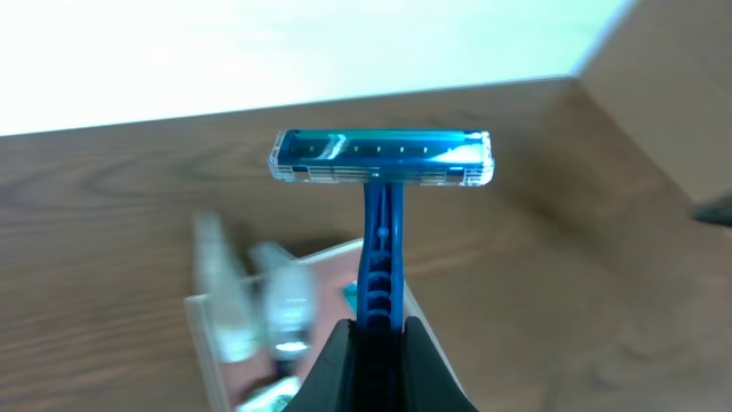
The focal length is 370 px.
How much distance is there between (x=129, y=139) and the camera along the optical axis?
521 millimetres

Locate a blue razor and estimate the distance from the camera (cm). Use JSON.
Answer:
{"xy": [380, 234], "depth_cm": 8.5}

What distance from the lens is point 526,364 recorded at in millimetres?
464

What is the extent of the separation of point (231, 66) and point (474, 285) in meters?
0.456

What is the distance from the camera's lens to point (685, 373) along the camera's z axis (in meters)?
0.507

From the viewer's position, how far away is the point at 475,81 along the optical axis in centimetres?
77.7

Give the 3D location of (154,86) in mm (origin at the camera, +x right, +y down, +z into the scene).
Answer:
(-290, -164, 501)

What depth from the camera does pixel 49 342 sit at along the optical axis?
368mm

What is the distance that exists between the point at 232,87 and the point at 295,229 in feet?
0.784

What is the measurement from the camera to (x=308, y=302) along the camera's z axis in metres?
0.299

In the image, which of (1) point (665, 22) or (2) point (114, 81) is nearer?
(2) point (114, 81)

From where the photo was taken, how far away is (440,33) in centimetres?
62.7

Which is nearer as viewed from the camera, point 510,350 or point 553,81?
point 510,350

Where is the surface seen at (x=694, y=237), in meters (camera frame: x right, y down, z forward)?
(0.596, 0.055, 0.671)

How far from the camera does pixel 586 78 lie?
2.878 ft

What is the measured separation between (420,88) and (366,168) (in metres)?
0.691

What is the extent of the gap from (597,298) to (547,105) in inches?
17.29

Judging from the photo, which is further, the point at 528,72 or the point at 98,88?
the point at 528,72
